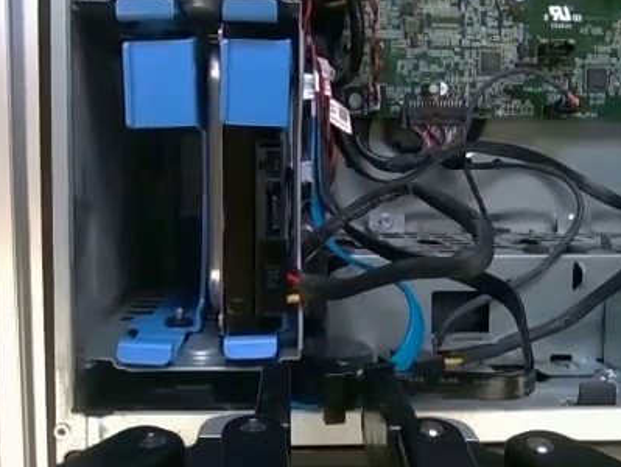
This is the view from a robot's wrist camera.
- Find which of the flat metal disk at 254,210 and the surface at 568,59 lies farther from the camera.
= surface at 568,59
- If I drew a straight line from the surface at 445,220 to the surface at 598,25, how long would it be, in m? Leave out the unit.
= 0.132
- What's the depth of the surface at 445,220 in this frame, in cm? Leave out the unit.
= 34.3
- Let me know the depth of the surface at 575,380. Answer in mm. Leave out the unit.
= 234
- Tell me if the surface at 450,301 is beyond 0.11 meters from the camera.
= yes
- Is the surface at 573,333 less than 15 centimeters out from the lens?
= no
